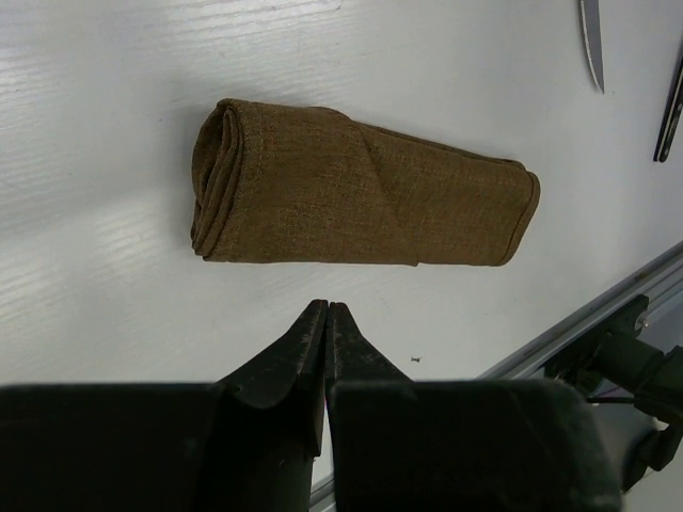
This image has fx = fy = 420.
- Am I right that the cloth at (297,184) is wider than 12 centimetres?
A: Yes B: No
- B
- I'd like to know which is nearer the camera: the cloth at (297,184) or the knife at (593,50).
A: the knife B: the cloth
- B
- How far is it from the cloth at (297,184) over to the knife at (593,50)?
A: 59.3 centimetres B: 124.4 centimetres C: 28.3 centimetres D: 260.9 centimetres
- C
